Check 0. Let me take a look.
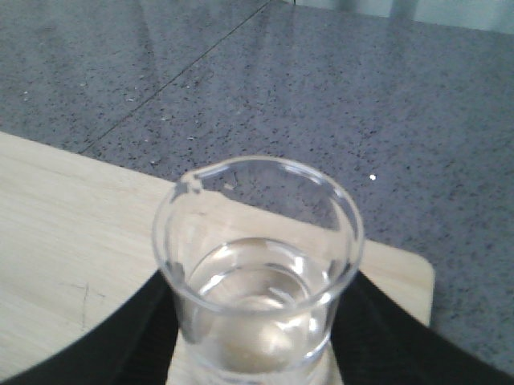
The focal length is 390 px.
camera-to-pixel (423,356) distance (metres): 0.070
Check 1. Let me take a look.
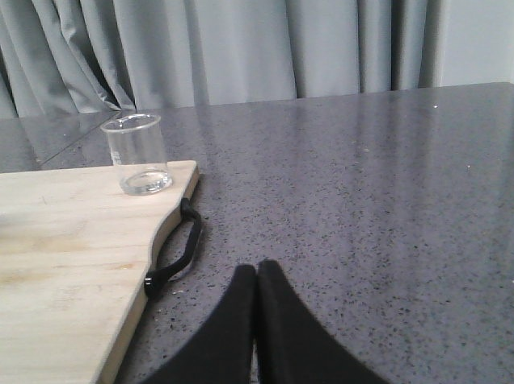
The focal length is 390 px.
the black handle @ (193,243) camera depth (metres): 0.278
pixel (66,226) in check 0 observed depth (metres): 0.183
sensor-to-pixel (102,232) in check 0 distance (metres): 0.180
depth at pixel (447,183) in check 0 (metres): 0.229
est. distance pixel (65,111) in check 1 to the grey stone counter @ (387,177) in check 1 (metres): 0.620
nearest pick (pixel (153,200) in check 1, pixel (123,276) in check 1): pixel (123,276) in check 1
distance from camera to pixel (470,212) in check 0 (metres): 0.212
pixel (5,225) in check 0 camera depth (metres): 0.183
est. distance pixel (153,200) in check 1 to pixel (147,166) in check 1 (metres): 0.031
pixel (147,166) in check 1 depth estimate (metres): 0.340
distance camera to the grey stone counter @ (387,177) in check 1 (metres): 0.375
